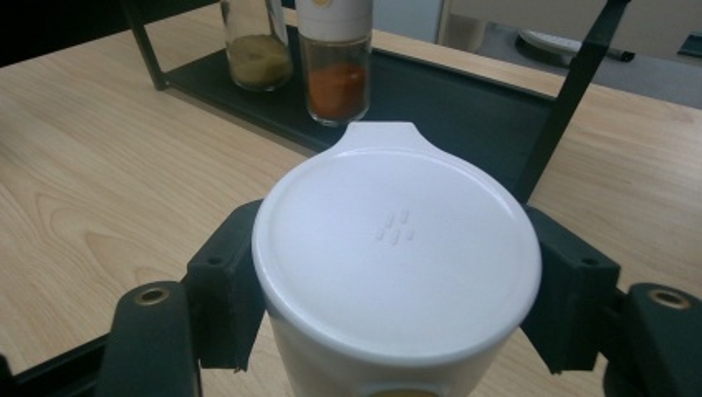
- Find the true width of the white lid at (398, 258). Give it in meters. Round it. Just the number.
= 0.06
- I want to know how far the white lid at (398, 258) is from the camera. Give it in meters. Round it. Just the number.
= 0.07
